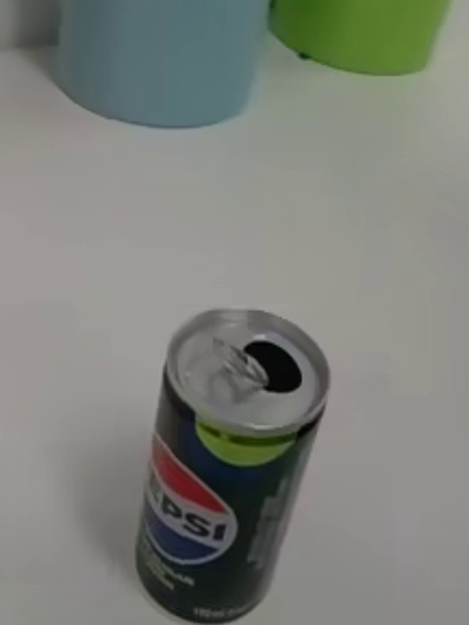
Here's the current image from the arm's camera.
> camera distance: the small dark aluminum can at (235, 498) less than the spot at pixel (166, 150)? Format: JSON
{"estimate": true}
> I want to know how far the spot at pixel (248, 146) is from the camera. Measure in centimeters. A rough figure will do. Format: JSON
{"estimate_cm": 60}
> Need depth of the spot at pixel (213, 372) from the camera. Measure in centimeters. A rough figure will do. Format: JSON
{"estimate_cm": 27}
